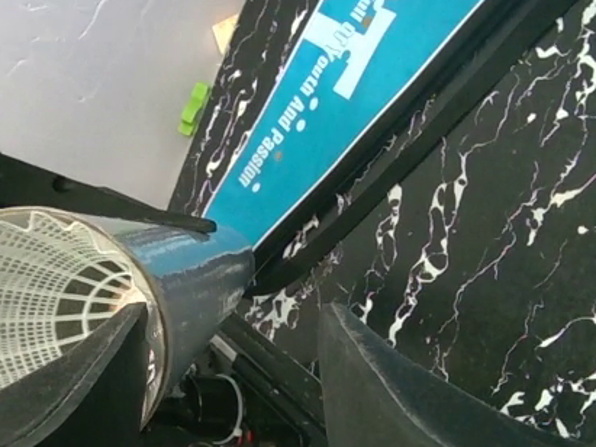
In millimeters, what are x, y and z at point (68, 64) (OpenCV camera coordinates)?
(-263, -182, 699)

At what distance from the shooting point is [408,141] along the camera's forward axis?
1.737 ft

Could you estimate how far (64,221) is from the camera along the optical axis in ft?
0.474

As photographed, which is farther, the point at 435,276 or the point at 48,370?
the point at 435,276

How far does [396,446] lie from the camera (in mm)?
74

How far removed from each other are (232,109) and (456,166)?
31.1cm

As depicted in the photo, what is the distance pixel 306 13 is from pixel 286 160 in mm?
164

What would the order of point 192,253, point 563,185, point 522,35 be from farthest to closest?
point 522,35 → point 563,185 → point 192,253

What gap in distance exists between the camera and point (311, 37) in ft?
2.050

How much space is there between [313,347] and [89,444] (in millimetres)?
480

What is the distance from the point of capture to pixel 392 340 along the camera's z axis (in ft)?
1.640

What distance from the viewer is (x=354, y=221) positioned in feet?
1.812

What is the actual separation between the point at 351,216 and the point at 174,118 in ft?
1.170

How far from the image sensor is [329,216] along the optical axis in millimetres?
576

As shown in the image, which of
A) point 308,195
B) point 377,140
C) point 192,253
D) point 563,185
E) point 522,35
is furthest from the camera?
point 308,195

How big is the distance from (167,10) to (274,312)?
40.1 cm

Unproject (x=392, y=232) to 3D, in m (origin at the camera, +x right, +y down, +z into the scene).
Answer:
(0.076, 0.008, 0.522)

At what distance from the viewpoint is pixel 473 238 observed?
469 mm

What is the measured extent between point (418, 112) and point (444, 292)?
152 mm

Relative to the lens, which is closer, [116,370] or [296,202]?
[116,370]

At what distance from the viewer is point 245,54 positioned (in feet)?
2.368

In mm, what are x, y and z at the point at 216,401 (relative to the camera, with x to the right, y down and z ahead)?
(-75, 162, 566)

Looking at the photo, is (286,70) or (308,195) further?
(286,70)
